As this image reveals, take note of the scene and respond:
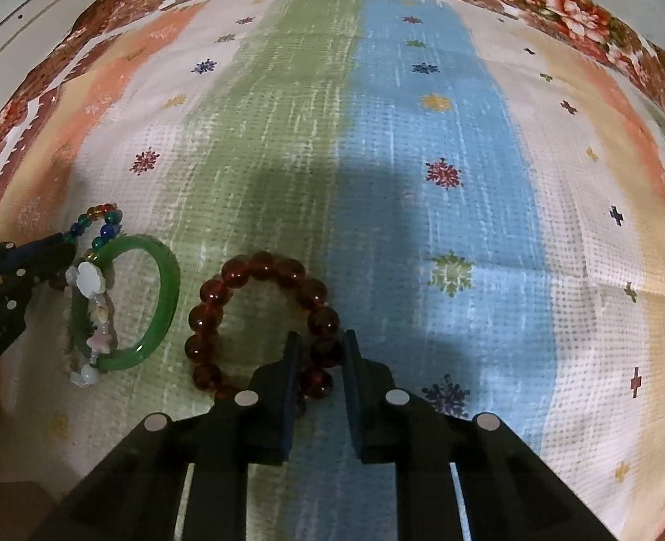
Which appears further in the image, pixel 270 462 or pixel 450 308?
pixel 450 308

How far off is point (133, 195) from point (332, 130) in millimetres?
130

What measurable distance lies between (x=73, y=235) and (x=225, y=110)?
5.44 inches

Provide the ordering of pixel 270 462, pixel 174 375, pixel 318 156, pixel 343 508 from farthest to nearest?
1. pixel 318 156
2. pixel 174 375
3. pixel 343 508
4. pixel 270 462

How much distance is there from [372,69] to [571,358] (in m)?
0.231

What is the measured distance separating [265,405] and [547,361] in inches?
5.04

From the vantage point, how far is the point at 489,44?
21.6 centimetres

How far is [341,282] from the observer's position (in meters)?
0.130

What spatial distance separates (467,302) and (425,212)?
1.92 inches

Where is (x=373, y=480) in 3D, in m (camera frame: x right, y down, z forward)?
(0.017, 0.085, 0.098)

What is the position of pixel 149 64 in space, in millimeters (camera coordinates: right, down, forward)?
(-193, -221, 215)

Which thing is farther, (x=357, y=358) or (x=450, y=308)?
(x=450, y=308)

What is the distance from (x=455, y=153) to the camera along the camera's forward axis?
15.5cm

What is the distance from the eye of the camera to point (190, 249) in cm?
13.8

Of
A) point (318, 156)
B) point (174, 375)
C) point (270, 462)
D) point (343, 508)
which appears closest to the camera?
point (270, 462)

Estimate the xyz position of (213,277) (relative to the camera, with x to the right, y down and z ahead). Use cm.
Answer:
(-5.6, 0.3, 13.2)

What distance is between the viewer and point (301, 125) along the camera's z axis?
166 millimetres

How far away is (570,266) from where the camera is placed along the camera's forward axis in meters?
0.127

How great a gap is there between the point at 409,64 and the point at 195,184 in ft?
0.616

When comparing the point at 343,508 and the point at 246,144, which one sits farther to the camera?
the point at 246,144

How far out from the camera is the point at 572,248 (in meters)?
0.131

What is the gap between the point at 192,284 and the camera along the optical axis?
0.131 metres

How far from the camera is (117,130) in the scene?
17.7cm
